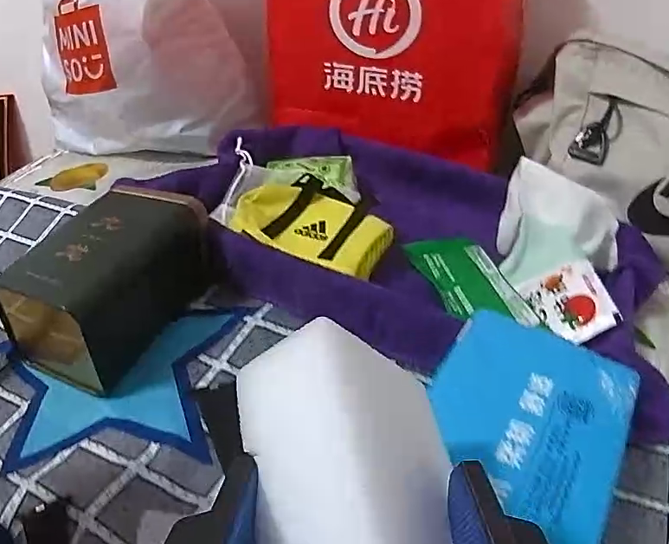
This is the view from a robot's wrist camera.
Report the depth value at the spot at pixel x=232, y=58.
~51.2 cm
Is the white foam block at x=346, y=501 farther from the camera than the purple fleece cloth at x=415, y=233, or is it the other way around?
The purple fleece cloth
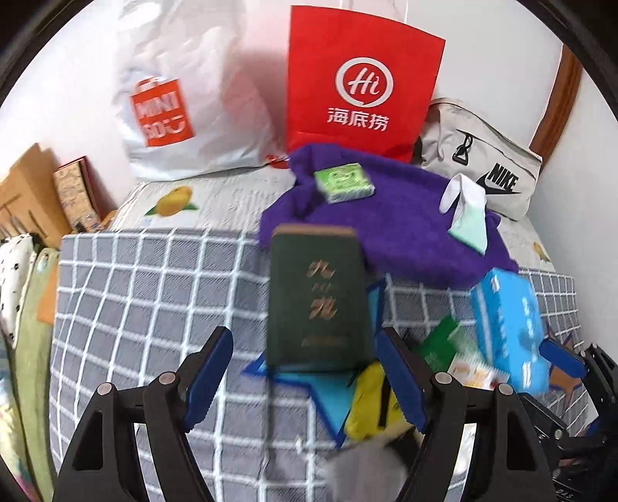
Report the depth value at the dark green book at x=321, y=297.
~17.2 cm
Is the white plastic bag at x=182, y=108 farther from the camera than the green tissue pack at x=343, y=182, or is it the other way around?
The green tissue pack
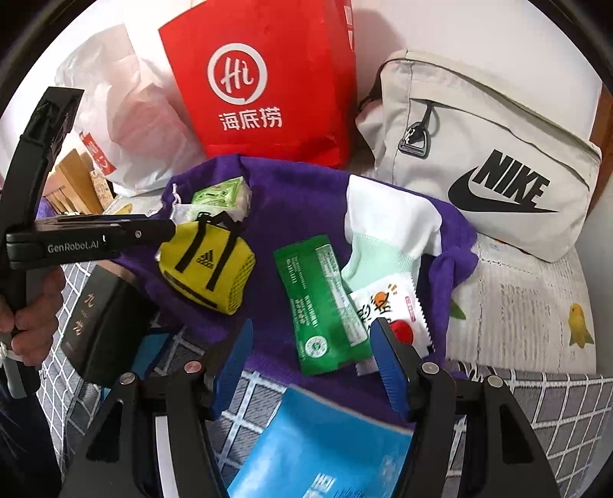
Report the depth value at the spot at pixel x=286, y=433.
~9.9 cm
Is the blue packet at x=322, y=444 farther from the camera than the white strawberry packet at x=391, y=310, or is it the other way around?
The white strawberry packet
